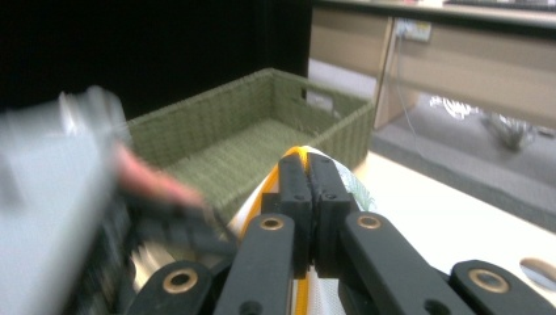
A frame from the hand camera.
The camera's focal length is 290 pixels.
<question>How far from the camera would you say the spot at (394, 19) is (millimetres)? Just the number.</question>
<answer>1471</answer>
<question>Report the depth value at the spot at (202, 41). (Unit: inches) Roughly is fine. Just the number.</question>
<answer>33</answer>
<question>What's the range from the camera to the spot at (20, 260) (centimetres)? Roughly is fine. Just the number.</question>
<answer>8</answer>
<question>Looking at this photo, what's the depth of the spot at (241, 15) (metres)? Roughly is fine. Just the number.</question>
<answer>0.91</answer>
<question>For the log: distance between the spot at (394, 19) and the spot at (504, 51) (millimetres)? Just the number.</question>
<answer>519</answer>
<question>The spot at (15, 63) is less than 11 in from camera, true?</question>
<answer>No.</answer>
